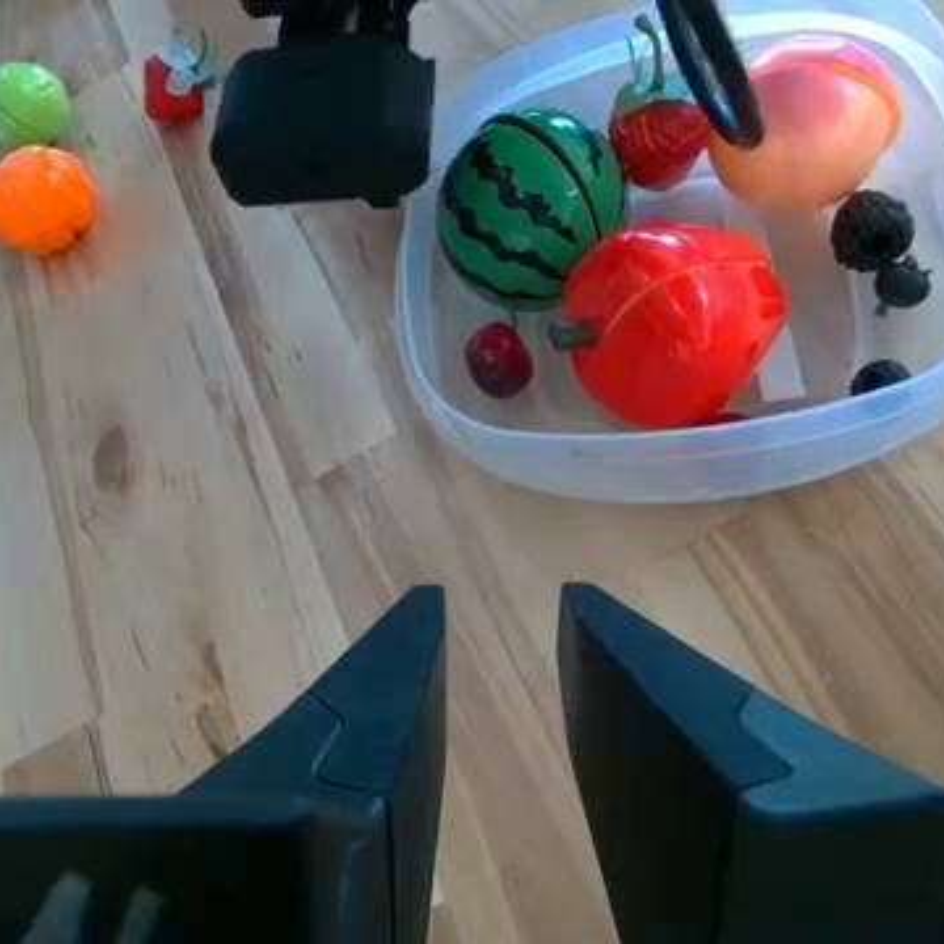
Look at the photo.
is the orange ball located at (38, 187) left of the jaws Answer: yep
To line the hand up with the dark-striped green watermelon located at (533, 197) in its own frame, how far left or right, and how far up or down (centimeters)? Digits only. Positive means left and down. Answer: [-2.3, -4.4]
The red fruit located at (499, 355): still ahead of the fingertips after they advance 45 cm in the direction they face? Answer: nope
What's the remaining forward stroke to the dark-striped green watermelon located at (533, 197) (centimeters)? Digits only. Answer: 19.2
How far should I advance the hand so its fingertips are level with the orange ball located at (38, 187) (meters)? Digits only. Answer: 0.341
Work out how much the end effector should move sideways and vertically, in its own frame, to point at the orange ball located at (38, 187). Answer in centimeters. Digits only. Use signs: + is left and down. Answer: [20.2, -4.4]
